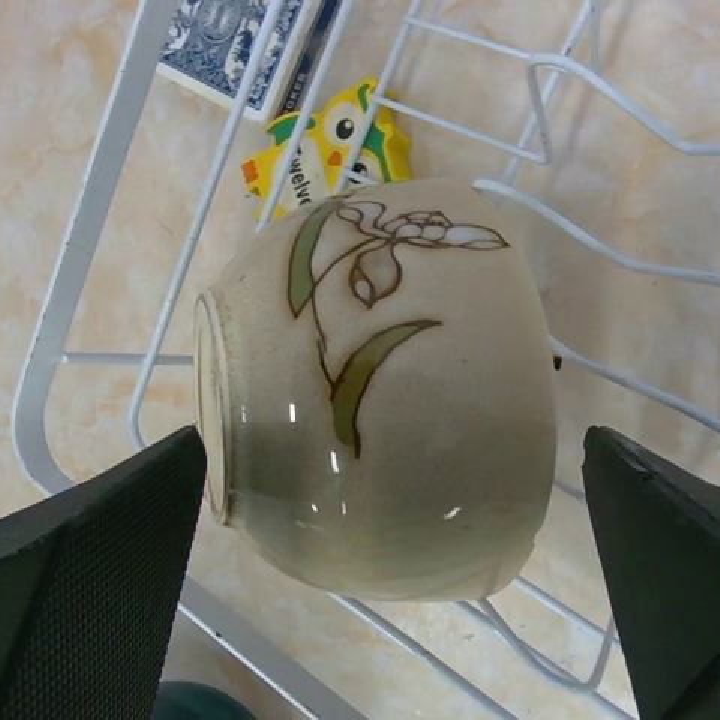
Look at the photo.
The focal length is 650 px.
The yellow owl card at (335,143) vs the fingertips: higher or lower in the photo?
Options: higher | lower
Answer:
higher
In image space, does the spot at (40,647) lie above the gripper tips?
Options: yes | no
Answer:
no
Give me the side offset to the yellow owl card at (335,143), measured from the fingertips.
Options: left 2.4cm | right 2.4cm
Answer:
left 2.4cm
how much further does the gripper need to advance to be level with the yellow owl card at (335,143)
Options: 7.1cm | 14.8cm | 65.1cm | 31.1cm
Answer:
14.8cm
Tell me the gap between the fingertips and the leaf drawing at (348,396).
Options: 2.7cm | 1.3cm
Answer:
2.7cm
